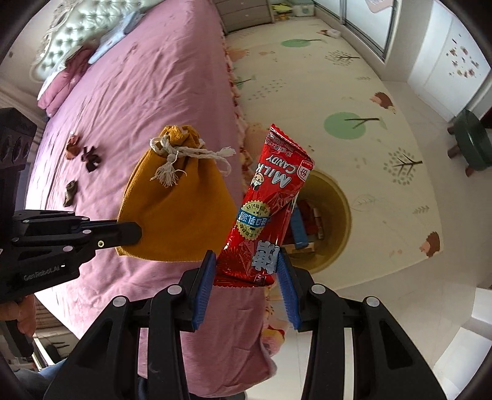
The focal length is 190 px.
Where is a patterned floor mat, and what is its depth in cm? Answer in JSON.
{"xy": [354, 92], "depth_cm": 71.7}
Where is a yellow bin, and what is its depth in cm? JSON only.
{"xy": [338, 212], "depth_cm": 48.4}
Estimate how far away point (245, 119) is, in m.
0.837
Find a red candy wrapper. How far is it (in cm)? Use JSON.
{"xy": [271, 197], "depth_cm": 10.5}
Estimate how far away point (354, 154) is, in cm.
67.9
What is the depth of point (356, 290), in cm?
59.3
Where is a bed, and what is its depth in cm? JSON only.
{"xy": [129, 102], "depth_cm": 35.9}
